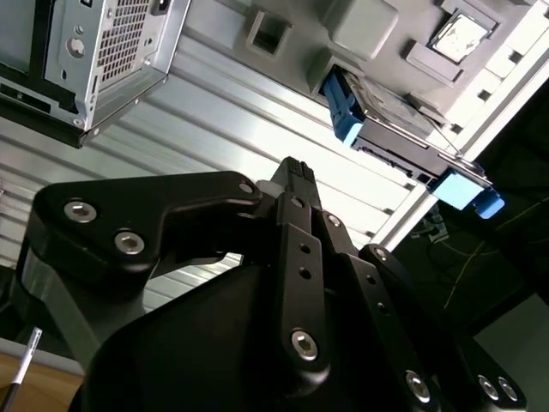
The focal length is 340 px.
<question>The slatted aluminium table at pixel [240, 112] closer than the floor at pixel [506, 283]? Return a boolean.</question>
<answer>true</answer>
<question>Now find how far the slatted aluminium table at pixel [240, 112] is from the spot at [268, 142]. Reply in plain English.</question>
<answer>They're about 0.045 m apart.</answer>
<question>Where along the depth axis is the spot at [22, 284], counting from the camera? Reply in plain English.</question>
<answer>The depth is 0.079 m.</answer>
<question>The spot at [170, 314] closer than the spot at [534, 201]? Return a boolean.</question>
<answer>true</answer>
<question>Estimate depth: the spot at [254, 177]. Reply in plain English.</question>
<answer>Close to 0.401 m.</answer>
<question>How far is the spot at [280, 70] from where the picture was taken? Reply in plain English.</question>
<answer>Around 0.330 m.</answer>
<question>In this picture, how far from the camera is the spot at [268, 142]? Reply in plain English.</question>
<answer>0.375 m or so.</answer>
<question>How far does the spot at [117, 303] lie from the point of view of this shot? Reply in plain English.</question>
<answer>Around 0.070 m.</answer>
